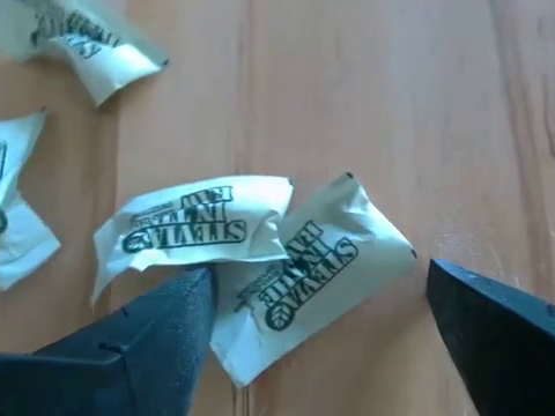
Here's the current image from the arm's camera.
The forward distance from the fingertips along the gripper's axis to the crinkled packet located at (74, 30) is 1 inch.
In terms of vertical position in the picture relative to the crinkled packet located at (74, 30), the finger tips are further down.
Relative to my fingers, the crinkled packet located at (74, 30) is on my left.
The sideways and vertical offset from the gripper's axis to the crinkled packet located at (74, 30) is 7.6 cm to the left and 6.7 cm up.
